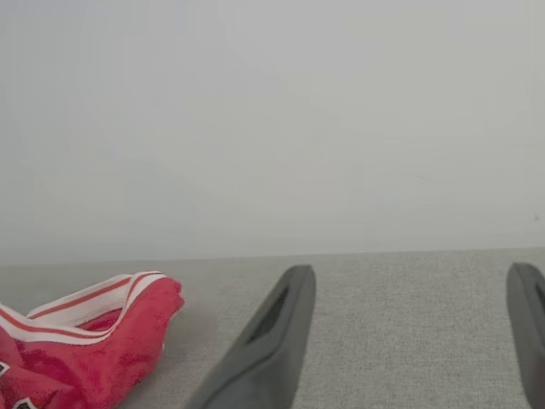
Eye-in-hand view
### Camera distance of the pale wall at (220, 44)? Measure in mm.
590 mm

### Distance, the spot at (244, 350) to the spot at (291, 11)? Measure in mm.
526 mm

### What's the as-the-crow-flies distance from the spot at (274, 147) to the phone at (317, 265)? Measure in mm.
I can't spot any phone.

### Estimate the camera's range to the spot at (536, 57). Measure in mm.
491 mm

